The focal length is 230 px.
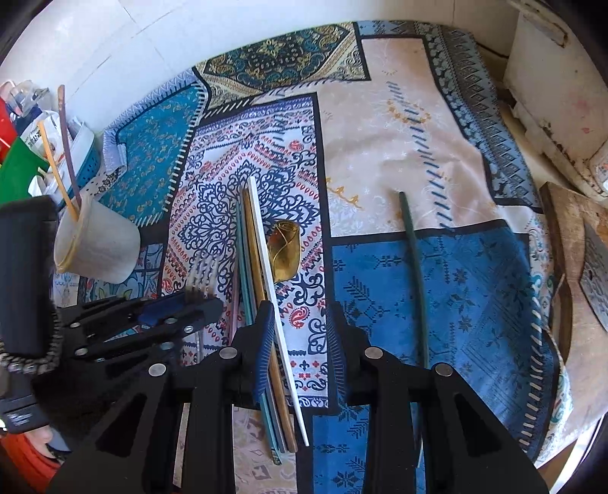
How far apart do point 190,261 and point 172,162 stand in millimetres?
155

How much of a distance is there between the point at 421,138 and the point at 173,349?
0.27 meters

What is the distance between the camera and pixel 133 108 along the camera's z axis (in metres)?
0.28

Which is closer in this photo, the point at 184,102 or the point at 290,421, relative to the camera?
the point at 290,421

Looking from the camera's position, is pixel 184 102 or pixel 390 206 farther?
pixel 184 102

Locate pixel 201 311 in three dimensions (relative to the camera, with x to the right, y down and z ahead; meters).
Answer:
(-0.065, 0.041, 0.147)

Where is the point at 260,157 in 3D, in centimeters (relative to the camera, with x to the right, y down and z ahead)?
(-3.8, -10.0, 23.3)

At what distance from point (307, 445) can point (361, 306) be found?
4.92 inches

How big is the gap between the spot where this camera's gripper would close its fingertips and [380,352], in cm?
6.0

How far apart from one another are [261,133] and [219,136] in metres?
0.06

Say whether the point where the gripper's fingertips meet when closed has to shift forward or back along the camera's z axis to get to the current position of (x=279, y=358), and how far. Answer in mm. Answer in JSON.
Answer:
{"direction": "forward", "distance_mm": 38}

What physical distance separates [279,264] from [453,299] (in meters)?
0.14

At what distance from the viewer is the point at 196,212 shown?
23.2cm

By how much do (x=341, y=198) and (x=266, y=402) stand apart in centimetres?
17.9

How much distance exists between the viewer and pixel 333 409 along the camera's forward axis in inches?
5.85

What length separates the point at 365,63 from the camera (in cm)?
23.9

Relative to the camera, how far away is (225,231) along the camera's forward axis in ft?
0.70

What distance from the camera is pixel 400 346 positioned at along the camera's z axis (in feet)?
0.50

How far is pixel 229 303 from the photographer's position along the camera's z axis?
0.19 meters

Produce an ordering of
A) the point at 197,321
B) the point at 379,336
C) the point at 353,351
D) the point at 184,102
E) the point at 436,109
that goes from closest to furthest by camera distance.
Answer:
the point at 353,351, the point at 197,321, the point at 379,336, the point at 436,109, the point at 184,102

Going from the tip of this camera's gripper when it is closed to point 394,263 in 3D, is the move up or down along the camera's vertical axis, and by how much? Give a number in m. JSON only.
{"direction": "up", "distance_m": 0.027}

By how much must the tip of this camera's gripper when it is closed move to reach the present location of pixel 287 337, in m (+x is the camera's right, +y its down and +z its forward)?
(-0.008, 0.031, 0.045)

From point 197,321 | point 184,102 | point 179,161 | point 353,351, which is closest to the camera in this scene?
point 353,351

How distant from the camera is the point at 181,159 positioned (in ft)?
0.88

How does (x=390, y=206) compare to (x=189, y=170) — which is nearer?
(x=390, y=206)

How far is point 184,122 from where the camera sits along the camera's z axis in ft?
0.98

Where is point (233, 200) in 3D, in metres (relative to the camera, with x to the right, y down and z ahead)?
(-0.064, -0.051, 0.224)
